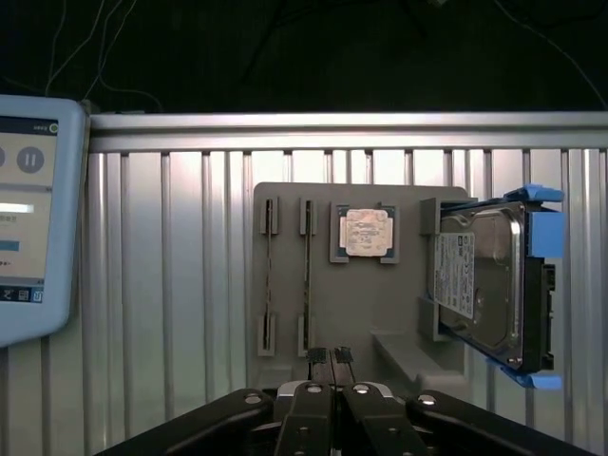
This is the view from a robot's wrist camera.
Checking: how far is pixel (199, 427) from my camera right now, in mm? 86
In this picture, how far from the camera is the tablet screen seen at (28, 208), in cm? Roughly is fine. 33
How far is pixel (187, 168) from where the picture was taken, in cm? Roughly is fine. 37
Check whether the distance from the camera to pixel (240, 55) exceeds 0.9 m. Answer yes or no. Yes.
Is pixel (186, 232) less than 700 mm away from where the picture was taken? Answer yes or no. Yes.
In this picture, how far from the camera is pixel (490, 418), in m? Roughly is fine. 0.09
